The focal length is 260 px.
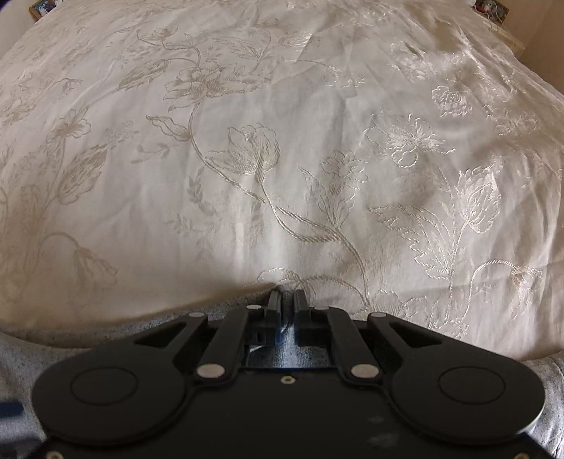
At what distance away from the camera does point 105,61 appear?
0.668ft

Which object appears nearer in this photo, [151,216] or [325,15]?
[151,216]

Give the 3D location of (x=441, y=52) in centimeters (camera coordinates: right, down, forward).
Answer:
(18.4, -22.4, 22.2)

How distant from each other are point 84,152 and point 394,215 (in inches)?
10.24

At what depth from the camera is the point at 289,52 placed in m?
0.21

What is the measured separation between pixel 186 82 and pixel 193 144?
0.247 ft

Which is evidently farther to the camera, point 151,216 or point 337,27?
point 337,27

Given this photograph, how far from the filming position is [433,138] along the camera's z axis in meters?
0.19

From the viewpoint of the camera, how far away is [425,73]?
21.0 centimetres

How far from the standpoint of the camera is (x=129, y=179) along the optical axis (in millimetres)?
166

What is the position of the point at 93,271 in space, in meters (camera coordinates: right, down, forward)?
(-0.139, 0.024, 0.149)

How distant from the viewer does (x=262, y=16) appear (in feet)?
0.72

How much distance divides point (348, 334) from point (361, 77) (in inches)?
8.66

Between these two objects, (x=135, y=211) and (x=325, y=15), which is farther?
(x=325, y=15)

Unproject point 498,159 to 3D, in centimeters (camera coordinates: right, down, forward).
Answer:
(20.2, -7.4, 18.8)

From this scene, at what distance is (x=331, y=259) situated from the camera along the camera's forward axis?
0.16 metres

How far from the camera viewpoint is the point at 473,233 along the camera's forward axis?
17.0 cm

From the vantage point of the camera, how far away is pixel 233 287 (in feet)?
0.51

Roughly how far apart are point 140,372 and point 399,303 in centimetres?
15.0

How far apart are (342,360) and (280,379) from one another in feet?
0.06

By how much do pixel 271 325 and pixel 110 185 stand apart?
0.526 ft
